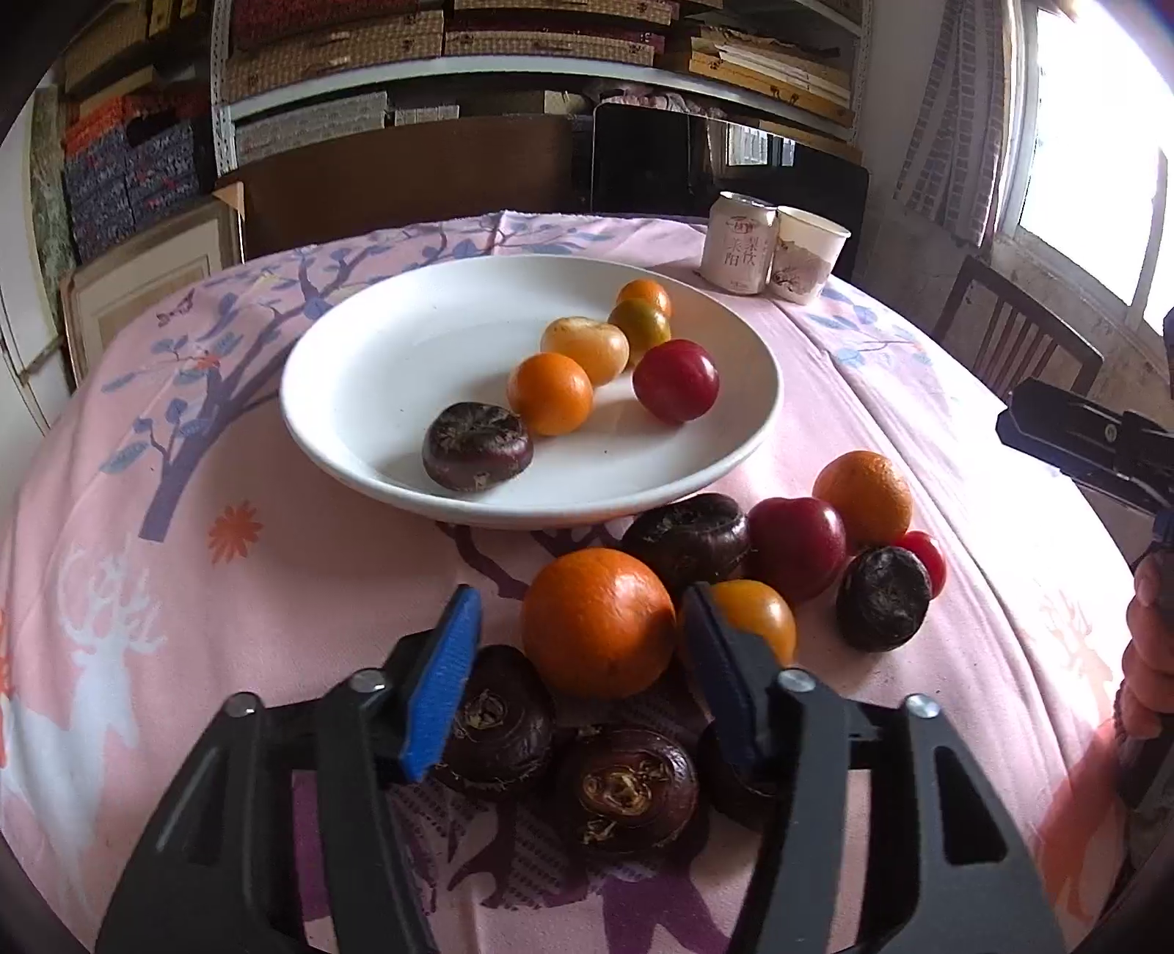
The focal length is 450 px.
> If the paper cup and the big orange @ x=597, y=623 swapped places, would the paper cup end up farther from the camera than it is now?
no
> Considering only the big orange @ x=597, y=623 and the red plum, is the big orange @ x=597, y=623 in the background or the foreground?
the foreground
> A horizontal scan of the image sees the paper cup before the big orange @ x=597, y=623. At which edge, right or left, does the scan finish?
left
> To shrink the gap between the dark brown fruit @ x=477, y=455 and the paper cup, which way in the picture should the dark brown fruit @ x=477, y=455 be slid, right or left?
right
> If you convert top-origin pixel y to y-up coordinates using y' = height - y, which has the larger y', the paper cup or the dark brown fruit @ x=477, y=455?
the paper cup
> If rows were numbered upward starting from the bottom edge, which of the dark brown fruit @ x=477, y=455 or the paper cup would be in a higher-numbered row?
the paper cup
